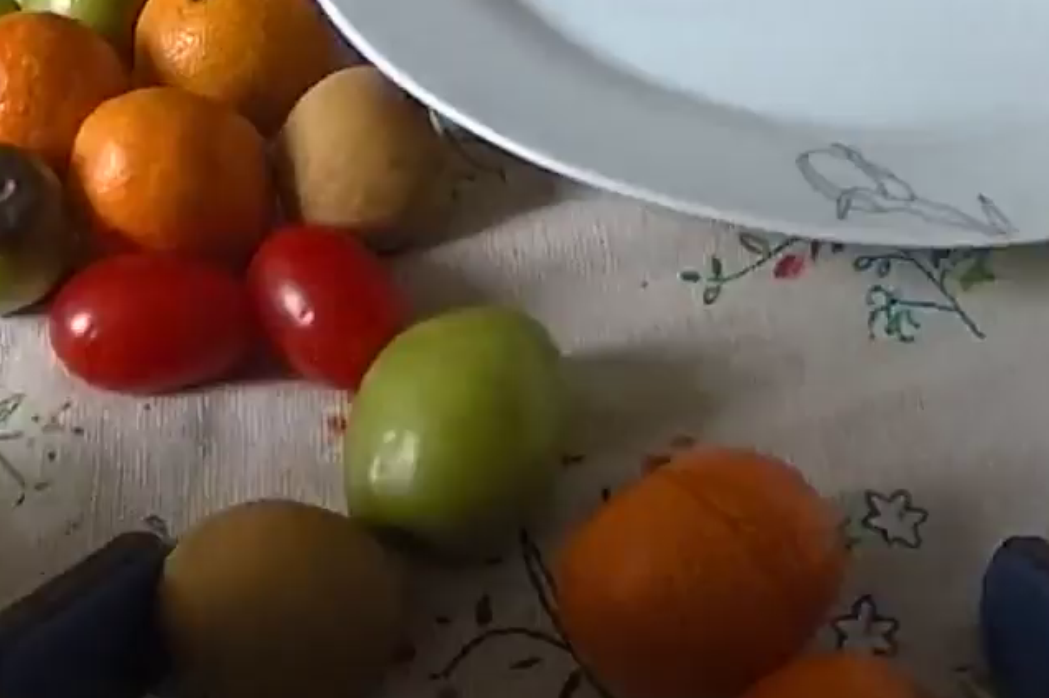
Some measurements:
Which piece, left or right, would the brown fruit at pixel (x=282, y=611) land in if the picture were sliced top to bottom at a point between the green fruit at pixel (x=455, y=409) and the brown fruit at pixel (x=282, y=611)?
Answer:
left
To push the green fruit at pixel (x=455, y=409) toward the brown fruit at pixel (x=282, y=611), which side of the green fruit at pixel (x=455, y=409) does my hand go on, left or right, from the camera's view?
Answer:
right
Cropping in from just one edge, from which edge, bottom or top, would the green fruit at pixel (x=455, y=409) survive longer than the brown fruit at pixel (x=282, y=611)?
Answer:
bottom
